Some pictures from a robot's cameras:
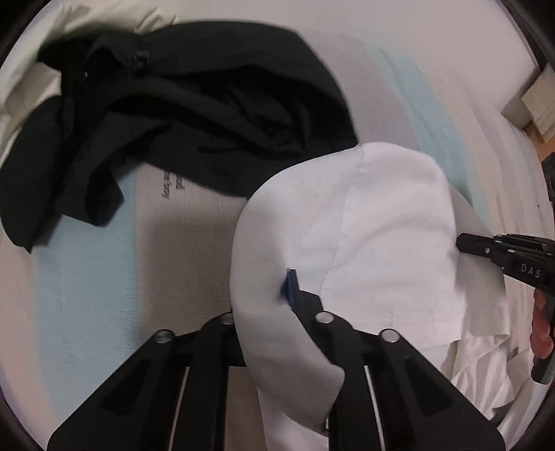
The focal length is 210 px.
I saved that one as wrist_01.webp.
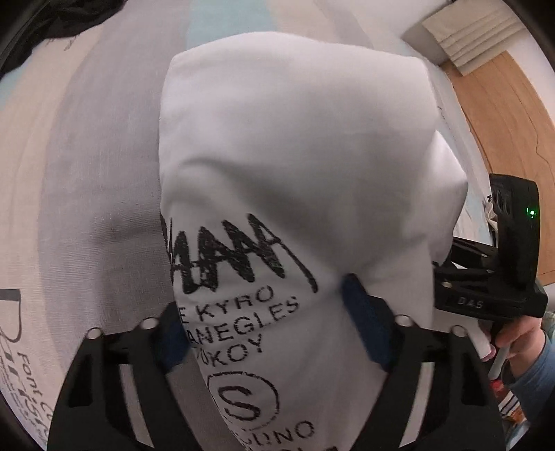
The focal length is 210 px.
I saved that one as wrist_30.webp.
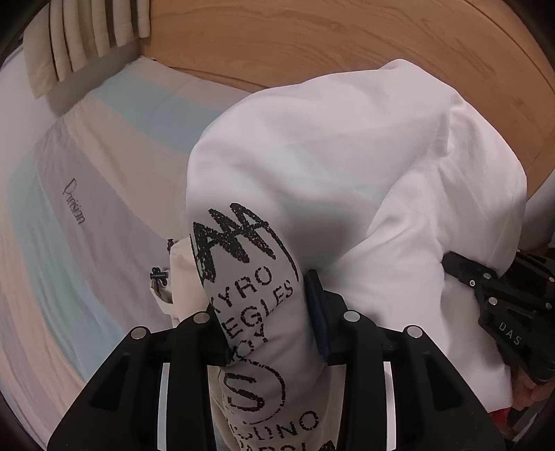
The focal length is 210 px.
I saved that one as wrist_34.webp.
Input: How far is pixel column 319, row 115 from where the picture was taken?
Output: 8.8cm.
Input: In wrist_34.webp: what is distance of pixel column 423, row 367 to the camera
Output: 4.3cm.
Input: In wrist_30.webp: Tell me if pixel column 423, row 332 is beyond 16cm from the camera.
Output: No.
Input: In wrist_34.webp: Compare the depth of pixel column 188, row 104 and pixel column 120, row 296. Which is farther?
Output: Pixel column 188, row 104.
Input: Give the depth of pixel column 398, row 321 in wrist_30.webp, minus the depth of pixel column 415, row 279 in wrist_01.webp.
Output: -7.7cm.
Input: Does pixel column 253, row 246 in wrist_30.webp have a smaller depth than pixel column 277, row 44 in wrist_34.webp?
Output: Yes.
